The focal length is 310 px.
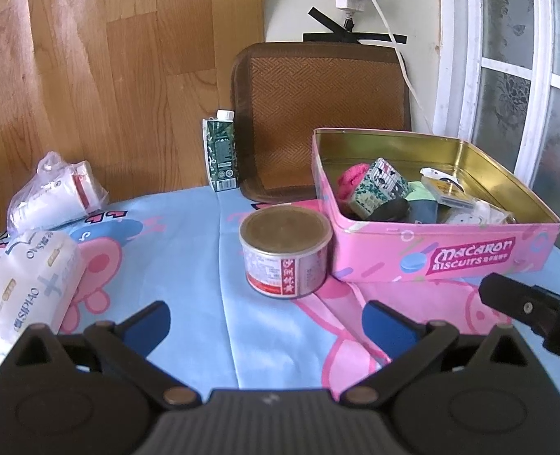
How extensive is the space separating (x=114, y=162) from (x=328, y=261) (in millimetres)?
427

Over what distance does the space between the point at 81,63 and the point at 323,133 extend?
1.456 feet

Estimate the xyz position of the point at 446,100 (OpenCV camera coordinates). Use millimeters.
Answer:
(381, -290, 583)

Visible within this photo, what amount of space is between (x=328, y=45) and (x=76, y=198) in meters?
0.50

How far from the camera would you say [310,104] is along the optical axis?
523 mm

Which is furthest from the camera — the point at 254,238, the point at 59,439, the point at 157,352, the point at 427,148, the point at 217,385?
the point at 427,148

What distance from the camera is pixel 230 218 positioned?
0.41 meters

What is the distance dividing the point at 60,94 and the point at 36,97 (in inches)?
2.10

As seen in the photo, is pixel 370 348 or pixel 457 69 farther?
pixel 457 69

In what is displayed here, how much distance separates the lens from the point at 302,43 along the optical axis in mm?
476

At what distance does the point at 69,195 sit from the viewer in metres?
0.39

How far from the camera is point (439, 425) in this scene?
0.147ft

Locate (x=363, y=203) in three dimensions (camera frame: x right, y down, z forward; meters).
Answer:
(0.095, -0.027, 0.342)

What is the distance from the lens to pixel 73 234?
38.7cm

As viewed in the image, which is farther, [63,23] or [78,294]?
[63,23]

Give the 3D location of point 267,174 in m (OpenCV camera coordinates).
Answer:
(-0.021, -0.093, 0.537)

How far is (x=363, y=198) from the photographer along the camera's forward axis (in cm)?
34.3

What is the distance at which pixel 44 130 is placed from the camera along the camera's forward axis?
422 mm

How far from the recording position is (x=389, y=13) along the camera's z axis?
48.5 cm

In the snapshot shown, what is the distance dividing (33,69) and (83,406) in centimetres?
59.0

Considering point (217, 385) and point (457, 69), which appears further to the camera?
point (457, 69)

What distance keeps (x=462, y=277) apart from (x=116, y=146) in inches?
22.26

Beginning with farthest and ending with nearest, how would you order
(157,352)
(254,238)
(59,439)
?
(254,238), (157,352), (59,439)
